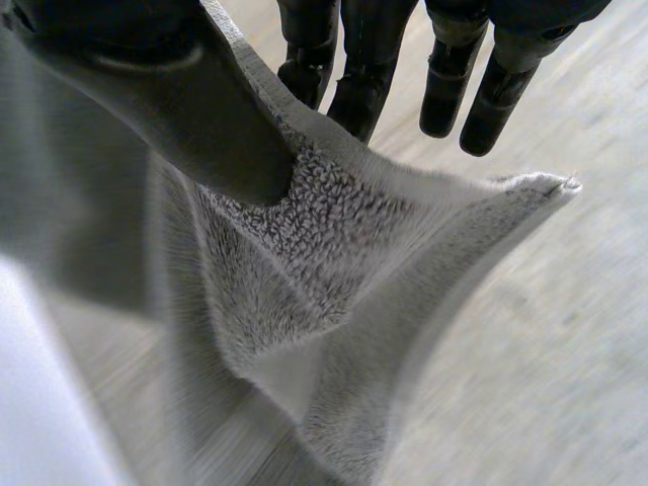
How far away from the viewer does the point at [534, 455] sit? About 18.9 in.
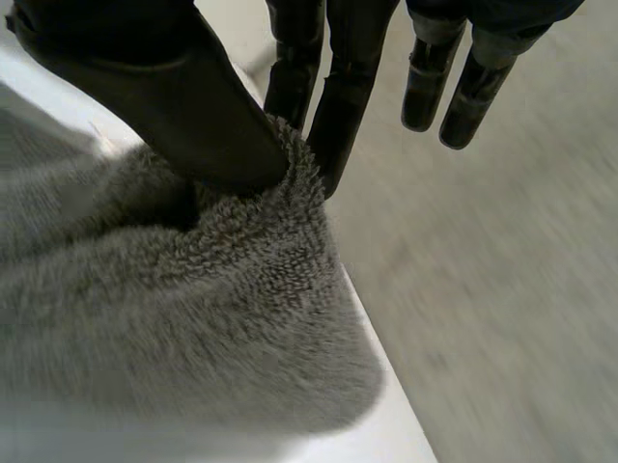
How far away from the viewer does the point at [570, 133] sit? About 21.0 in.
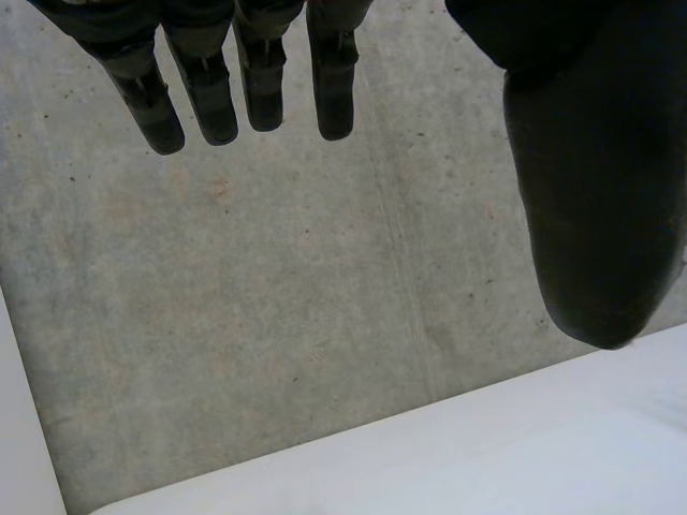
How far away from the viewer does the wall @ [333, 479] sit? About 21.0 in.
